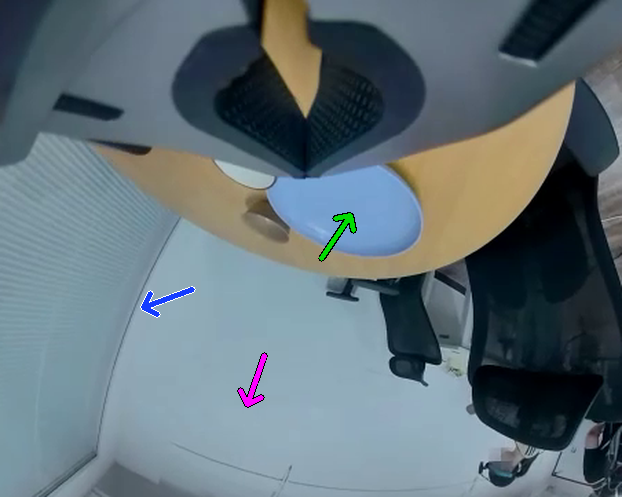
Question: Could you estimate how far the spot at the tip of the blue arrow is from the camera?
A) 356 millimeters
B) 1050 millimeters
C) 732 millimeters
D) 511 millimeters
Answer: B)

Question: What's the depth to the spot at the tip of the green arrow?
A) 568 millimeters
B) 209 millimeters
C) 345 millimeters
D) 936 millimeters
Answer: C)

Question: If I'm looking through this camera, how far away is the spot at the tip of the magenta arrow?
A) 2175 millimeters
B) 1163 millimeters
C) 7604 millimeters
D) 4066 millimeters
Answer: B)

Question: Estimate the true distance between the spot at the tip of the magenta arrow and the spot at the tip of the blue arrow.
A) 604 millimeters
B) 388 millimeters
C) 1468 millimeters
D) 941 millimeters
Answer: D)

